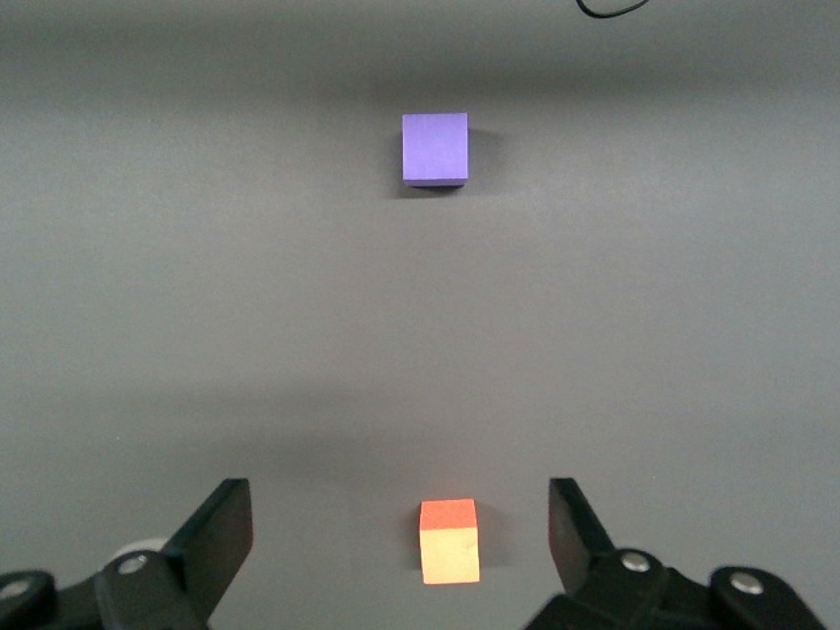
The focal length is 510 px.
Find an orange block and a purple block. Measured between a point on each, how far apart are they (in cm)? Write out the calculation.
Orange block: pixel (449, 540), depth ≈ 52.5 cm
Purple block: pixel (435, 148), depth ≈ 47.4 cm
Gap across the image ≈ 38.9 cm
Depth gap = 52.5 - 47.4 = 5.1 cm
Distance = √(gap across the image² + depth gap²) = √(38.9² + 5.1²) = 39.2 cm
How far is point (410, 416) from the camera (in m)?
0.570
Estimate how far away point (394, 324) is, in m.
0.556
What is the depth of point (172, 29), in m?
0.520
